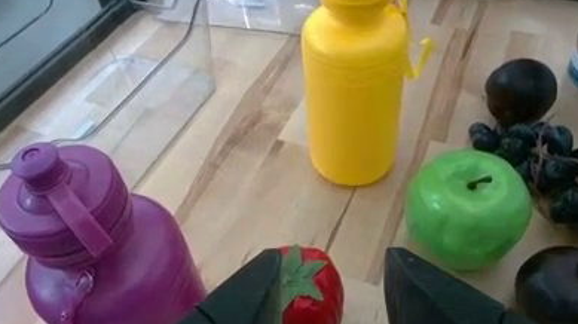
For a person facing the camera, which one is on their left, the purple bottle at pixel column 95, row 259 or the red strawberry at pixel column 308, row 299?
the red strawberry

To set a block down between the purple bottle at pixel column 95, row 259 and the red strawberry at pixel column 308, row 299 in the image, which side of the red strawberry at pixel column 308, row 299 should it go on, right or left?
left

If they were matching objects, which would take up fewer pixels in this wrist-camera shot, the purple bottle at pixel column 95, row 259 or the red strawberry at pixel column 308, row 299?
the red strawberry

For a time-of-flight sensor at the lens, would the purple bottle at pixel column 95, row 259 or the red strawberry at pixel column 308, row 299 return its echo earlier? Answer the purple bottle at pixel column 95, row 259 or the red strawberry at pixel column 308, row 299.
the purple bottle

